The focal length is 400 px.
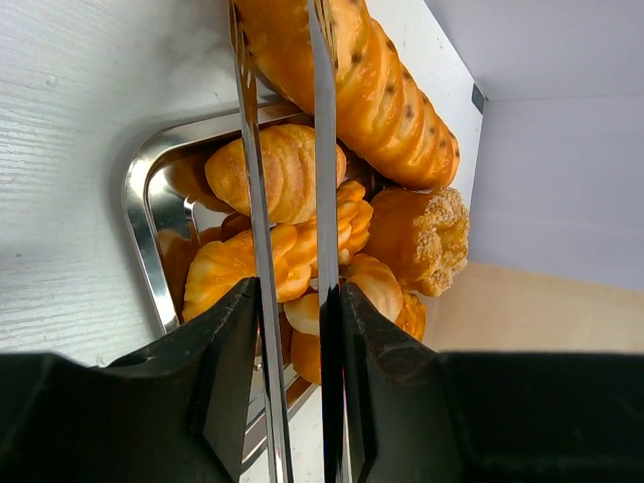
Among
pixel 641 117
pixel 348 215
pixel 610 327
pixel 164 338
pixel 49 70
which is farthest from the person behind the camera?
pixel 641 117

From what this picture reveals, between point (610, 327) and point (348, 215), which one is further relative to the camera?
point (610, 327)

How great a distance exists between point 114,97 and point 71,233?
0.226ft

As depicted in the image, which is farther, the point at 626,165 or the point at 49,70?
the point at 626,165

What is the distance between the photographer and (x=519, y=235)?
2.728ft

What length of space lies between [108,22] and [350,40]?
0.434 ft

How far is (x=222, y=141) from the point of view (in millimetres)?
239

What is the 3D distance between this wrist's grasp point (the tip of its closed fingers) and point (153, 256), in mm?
101

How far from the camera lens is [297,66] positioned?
219mm

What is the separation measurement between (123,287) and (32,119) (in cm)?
8.9

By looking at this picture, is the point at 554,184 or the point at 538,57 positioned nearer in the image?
the point at 538,57

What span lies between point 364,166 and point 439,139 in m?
0.081

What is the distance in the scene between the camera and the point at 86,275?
19.2cm

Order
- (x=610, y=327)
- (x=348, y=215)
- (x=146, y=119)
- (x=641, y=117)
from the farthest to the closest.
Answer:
(x=641, y=117) > (x=610, y=327) > (x=348, y=215) > (x=146, y=119)

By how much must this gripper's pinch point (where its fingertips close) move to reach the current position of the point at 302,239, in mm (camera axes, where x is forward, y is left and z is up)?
(140, 3, 21)

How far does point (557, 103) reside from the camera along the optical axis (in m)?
0.783

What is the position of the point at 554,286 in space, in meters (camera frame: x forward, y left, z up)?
(0.438, -0.269, -0.046)

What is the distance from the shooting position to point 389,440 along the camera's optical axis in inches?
2.39

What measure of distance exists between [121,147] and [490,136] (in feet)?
2.738

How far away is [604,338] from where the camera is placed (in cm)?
41.4

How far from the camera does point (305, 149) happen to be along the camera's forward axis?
0.817 ft

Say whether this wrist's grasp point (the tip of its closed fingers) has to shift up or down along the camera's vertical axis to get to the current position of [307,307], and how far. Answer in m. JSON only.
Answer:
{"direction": "down", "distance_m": 0.031}

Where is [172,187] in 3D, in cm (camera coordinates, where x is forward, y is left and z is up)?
(22.1, 8.0, 3.2)

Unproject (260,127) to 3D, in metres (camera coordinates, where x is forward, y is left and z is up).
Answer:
(0.258, 0.036, 0.077)

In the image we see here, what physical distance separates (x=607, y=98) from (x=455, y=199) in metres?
0.571

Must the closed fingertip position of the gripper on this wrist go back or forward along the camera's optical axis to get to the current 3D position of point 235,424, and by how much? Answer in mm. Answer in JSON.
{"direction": "back", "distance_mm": 42}

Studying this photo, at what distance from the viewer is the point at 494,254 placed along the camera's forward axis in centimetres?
85.9
